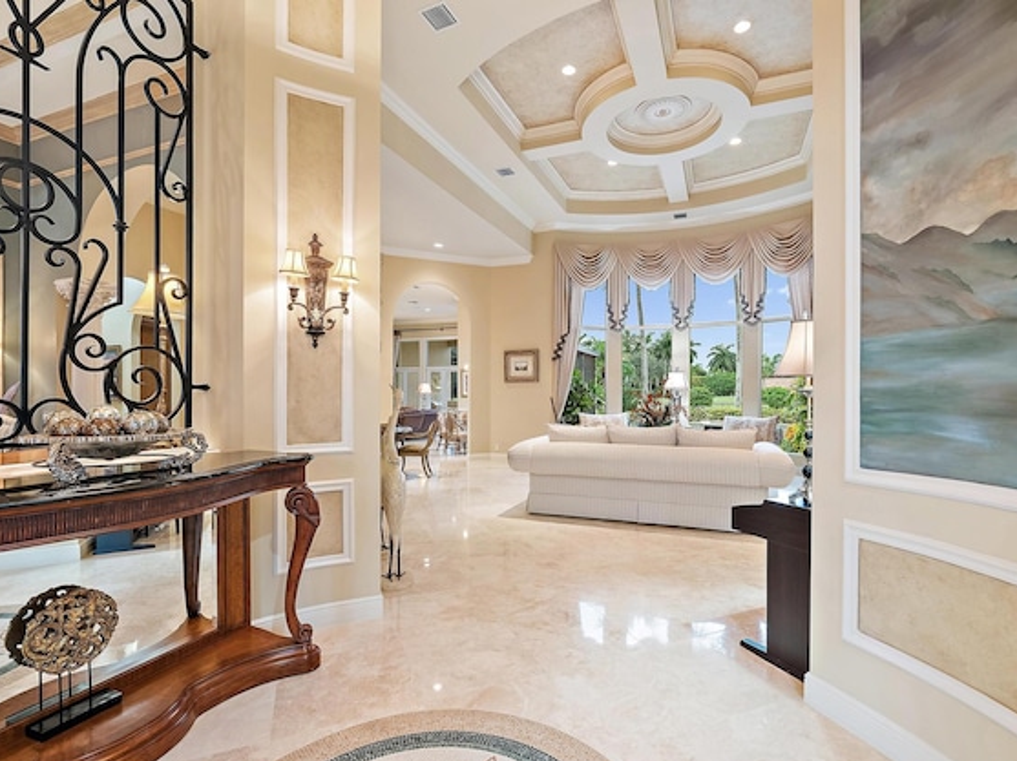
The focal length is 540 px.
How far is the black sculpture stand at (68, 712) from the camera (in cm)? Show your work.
Edge pixels: (27, 736), (120, 691)
Physical size ≈ 33.7 cm
Size in the image = √((120 − 27)² + (736 − 691)²) = 103 px
Depth = focal length × physical size / size in the image = 540 × 33.7 / 103 = 176.7 cm
